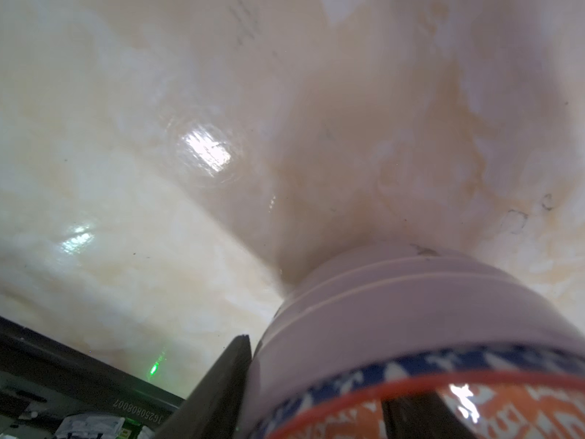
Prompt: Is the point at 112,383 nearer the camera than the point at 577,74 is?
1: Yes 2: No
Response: 2

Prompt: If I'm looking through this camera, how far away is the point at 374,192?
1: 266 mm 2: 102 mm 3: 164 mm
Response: 2

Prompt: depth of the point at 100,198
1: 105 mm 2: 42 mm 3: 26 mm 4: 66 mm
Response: 1

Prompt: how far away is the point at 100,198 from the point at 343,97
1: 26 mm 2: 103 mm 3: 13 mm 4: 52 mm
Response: 2

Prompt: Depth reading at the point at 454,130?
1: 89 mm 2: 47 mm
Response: 1

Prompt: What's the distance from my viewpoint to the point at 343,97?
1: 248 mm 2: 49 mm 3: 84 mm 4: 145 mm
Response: 3

